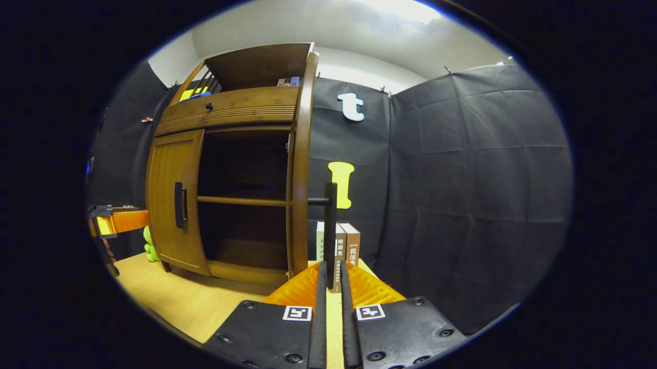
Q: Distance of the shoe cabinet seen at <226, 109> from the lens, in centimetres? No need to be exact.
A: 36 centimeters
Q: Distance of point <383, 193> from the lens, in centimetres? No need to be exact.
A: 104 centimeters
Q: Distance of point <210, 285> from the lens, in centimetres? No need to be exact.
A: 37 centimeters
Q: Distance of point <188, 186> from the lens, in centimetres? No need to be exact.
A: 33 centimeters
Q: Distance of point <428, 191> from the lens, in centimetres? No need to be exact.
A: 77 centimeters
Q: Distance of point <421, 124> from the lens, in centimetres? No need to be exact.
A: 83 centimeters
